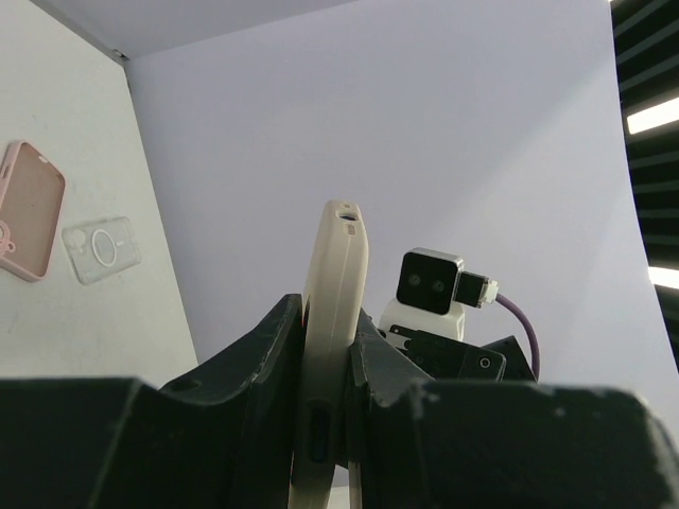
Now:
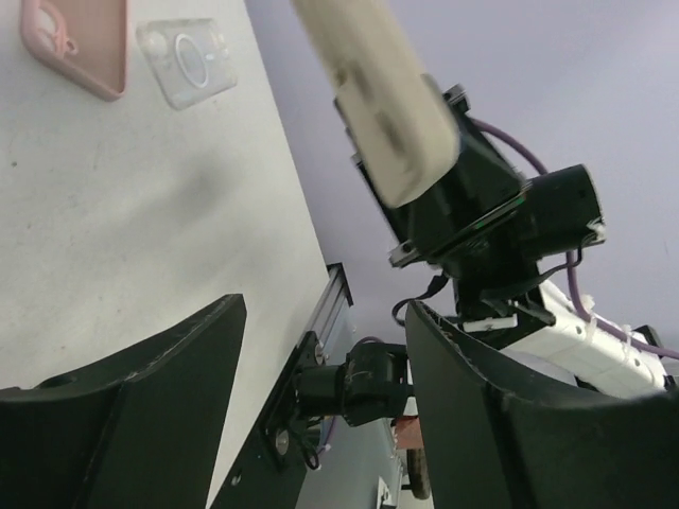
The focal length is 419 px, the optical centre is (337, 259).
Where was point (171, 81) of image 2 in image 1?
[84, 263]
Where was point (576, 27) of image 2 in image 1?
[399, 228]
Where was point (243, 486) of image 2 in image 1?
out of view
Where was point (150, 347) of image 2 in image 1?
on the gripper
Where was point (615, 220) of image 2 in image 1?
hidden
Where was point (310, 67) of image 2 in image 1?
[206, 246]
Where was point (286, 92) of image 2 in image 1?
[186, 264]
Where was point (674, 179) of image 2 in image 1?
[482, 334]
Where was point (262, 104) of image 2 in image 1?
[162, 274]
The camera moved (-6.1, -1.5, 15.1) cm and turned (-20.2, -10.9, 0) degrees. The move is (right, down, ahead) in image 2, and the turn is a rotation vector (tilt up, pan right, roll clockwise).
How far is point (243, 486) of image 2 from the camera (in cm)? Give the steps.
Match in image 1: out of view, so can't triangulate
Depth ≈ 40.7 cm
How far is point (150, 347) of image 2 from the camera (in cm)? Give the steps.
Match in image 1: it moves with the camera, so can't triangulate
Depth ≈ 9.7 cm
